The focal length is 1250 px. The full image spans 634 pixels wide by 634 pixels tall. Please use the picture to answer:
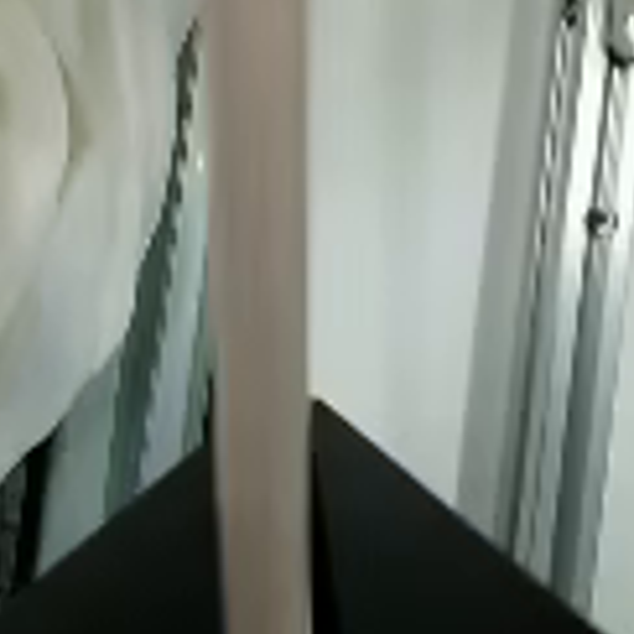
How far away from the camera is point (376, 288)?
1.014 feet

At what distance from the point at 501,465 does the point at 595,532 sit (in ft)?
0.10

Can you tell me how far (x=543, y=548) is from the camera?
324 millimetres

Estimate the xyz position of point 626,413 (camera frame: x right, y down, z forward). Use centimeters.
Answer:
(8.1, 2.5, 33.3)

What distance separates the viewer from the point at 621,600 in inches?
13.23

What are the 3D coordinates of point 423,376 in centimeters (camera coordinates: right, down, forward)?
(2.7, 1.5, 31.4)

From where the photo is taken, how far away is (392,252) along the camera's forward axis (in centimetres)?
31.0

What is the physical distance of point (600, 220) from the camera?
31.9 centimetres

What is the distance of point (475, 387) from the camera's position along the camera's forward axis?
1.046 ft

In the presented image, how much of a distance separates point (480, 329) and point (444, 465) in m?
0.04

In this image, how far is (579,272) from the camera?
31.9 cm

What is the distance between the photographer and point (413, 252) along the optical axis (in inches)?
12.28

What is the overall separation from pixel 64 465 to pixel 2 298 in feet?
0.22

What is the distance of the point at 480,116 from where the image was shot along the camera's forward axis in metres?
0.32

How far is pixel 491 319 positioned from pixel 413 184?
4.0cm

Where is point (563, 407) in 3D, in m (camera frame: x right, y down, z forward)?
(0.063, 0.023, 0.322)

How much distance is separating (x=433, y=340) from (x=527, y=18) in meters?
0.09
